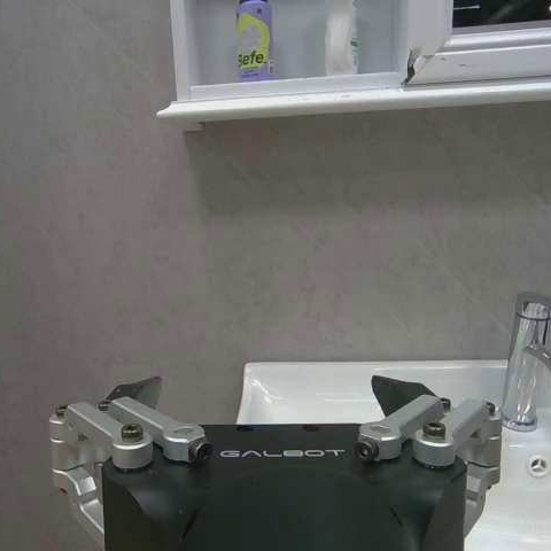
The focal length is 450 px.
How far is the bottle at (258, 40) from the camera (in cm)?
55.9
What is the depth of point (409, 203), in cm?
65.4
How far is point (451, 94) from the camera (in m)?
0.509
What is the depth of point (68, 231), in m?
0.722
